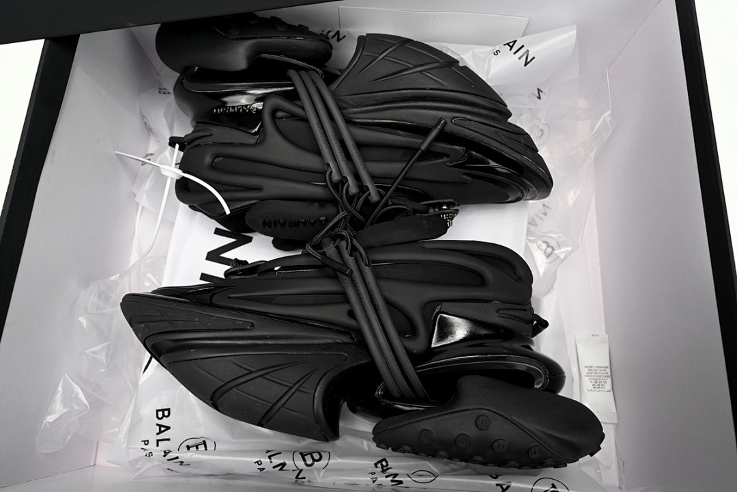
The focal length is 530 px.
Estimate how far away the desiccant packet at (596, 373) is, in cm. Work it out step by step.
Edge pixels: (592, 334), (603, 423)
Actual size ≈ 7.0 cm
Size in the image = √((603 - 592)² + (423 - 334)²) = 90 px
Distance = focal length · actual size / size in the image = 530 · 7.0 / 90 = 41.2 cm
